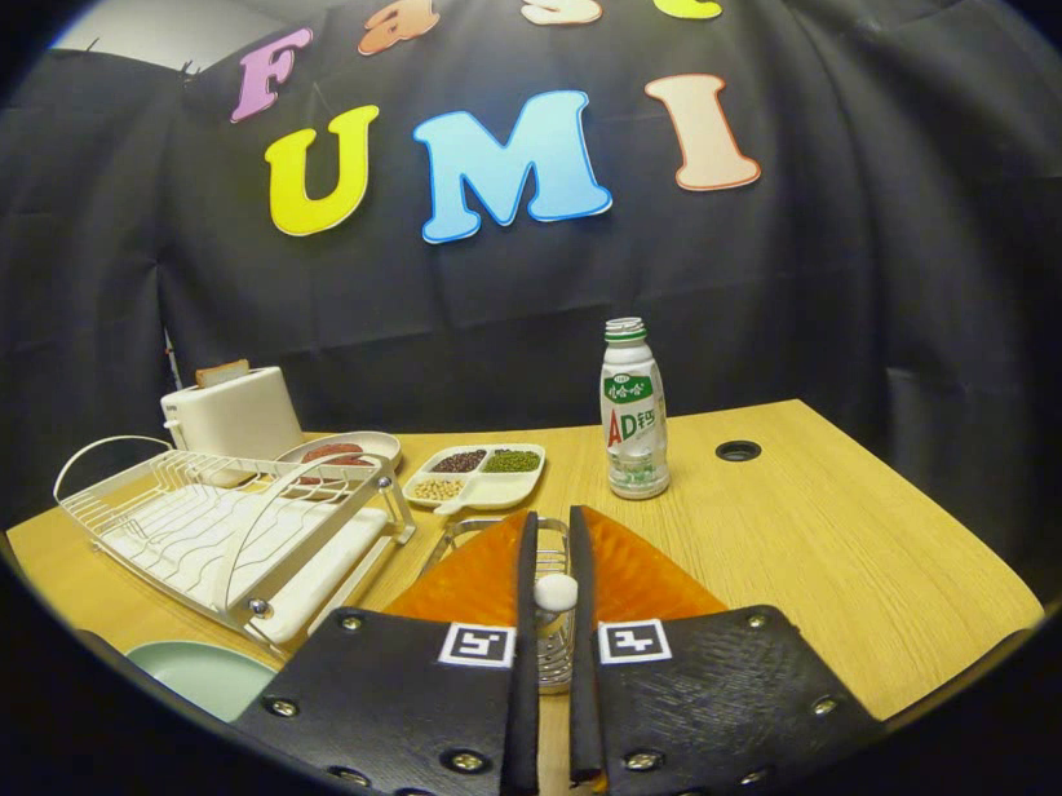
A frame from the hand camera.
Prompt: Tell me if the small bottle at [631, 380] would slide into a 100 mm opening without touching the sides.
Response: Yes

Prompt: Estimate the true distance between the white toaster at [229, 419] and the plate at [499, 487]. In mm, please. Reply in plain English.
Response: Just about 401 mm.

